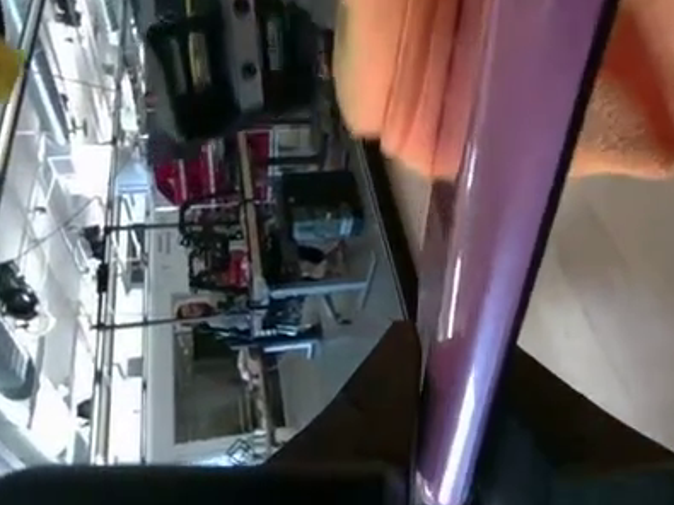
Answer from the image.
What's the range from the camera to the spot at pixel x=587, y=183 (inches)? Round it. 12
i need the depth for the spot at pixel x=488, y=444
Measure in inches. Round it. 3
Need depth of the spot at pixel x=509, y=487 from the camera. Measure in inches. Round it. 3
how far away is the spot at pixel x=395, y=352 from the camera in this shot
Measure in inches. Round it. 3
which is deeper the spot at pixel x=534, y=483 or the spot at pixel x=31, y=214 spot at pixel x=31, y=214
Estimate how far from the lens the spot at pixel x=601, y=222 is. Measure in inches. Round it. 12
